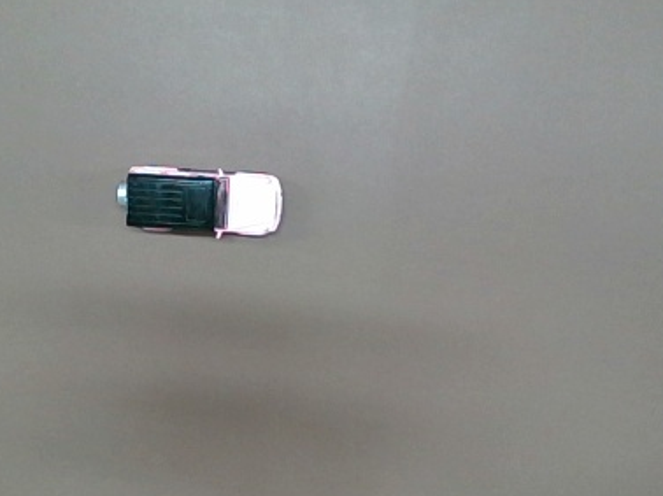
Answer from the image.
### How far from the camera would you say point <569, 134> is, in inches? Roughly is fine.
23 inches.

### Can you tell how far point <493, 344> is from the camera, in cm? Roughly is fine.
61 centimeters.

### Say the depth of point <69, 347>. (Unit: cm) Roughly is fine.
Maybe 59 centimeters.

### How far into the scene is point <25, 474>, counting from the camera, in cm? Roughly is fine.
Its depth is about 61 centimeters.

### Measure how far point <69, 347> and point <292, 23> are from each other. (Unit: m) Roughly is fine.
That's roughly 0.34 meters.

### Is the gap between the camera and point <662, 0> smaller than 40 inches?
yes

